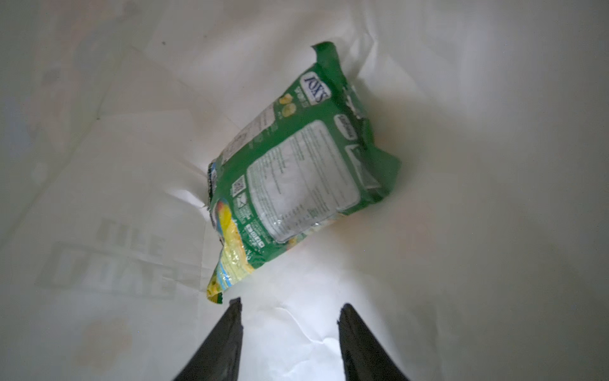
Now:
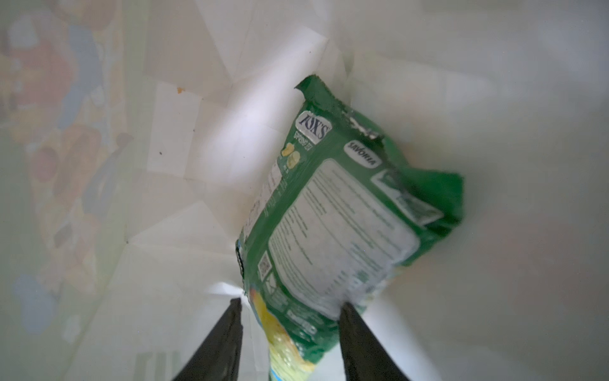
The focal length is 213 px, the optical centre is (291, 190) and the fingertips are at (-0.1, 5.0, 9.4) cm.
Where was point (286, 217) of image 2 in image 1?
[269, 154]
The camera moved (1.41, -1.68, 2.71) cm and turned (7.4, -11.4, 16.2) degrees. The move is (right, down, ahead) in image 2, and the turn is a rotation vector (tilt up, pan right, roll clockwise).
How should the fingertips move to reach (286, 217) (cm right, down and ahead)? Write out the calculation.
In image 1: (269, 154)
Lens distortion: small, but non-square pixels can throw off triangulation
Estimated depth ≈ 12.5 cm
Right of the camera = (x - centre x) × depth / focal length = (286 - 291) × 12.5 / 213 = -0.3 cm
Down from the camera = (y - centre y) × depth / focal length = (217 - 190) × 12.5 / 213 = 1.6 cm
Offset = (right, down, depth) - fingertips = (-0.3, 1.6, 12.5) - (-0.1, 5.0, 9.4) = (-0.2, -3.4, 3.1) cm
Between the fingers? no
